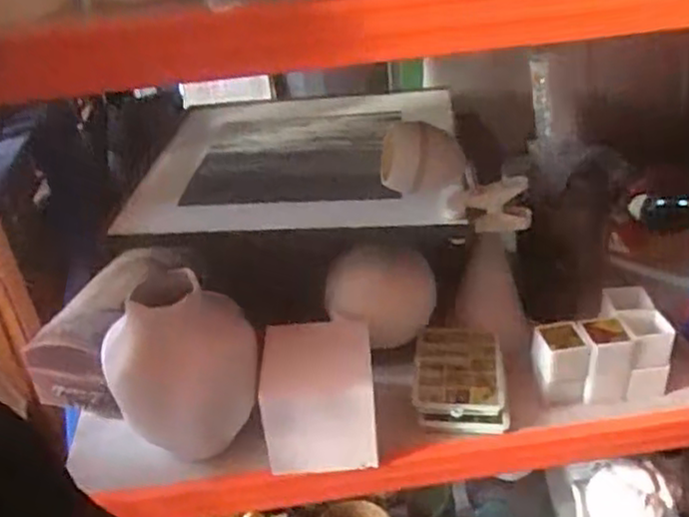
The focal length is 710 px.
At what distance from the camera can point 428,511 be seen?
132.2cm

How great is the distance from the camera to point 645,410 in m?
0.986

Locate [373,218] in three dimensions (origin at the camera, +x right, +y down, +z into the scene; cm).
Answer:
(3.8, -5.2, 91.5)

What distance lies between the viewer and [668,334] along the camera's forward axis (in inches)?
36.73

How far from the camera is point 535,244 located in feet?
4.088

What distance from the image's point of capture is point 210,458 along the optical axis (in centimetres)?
92.8

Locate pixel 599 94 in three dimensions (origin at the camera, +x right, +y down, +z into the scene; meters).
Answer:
(0.498, -0.320, 1.381)

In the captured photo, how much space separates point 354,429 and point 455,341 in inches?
9.88

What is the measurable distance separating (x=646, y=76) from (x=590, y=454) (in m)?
0.739

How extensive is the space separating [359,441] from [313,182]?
0.373 m

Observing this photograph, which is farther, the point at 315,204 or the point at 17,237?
the point at 17,237

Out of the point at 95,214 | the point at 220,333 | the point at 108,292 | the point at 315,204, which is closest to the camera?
the point at 220,333

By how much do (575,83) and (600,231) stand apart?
1.139ft

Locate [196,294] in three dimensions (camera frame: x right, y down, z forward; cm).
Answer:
(-18.2, 4.5, 87.1)

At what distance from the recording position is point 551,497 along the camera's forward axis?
1.345 metres

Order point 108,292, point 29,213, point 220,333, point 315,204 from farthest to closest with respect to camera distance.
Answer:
point 29,213, point 108,292, point 315,204, point 220,333

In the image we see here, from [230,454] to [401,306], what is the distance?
12.76 inches

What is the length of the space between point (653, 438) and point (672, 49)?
0.689 metres

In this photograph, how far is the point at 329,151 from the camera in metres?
1.113

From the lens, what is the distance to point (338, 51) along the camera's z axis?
0.603 metres

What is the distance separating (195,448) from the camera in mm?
929

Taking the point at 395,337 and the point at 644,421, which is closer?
the point at 644,421
